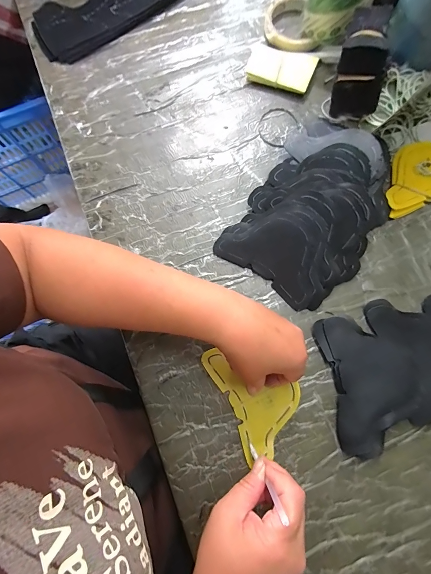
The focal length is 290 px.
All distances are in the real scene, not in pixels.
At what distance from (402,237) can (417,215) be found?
3.7 cm

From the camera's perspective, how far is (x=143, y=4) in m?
0.452

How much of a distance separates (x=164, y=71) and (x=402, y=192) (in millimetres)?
383

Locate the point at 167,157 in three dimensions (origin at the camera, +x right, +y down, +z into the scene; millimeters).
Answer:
(-67, -181, 410)

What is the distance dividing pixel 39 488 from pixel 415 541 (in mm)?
366

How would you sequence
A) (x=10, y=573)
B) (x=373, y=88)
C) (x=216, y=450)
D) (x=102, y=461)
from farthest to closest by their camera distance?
(x=373, y=88) > (x=216, y=450) > (x=102, y=461) > (x=10, y=573)

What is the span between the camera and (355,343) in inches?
13.46

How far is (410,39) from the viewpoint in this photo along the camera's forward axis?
390mm

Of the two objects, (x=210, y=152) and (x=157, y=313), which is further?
(x=210, y=152)

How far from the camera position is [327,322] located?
0.348 meters

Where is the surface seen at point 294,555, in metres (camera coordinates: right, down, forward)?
(0.060, 0.202, 0.219)

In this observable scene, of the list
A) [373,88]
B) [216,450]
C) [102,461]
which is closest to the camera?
[102,461]

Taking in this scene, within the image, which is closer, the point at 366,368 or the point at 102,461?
the point at 102,461

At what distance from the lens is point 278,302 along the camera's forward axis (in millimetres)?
364

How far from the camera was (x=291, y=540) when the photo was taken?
21.9cm

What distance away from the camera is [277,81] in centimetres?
42.0

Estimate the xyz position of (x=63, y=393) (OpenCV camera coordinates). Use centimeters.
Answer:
(-12.3, 8.7, 23.7)

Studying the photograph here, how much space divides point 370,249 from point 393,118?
0.198m

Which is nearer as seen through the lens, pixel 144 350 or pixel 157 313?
pixel 157 313

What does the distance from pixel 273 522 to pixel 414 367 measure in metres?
0.228

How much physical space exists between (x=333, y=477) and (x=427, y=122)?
1.545 ft

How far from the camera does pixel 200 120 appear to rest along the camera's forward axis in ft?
1.389

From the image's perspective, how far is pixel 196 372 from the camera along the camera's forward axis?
346mm
